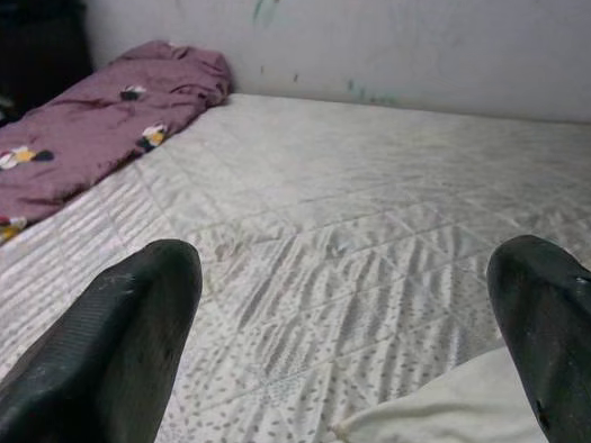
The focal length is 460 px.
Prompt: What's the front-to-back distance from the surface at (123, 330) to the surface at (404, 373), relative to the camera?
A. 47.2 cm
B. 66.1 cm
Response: A

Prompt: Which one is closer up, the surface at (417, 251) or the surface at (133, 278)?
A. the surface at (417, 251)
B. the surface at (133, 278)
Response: B

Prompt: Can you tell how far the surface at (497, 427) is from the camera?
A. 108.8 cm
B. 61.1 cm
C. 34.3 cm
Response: C

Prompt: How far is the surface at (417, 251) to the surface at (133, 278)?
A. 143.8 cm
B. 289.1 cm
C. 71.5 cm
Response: C

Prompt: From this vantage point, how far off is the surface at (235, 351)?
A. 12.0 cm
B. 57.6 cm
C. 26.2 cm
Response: B

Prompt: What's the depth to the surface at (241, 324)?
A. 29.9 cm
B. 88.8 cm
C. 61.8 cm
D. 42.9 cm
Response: C

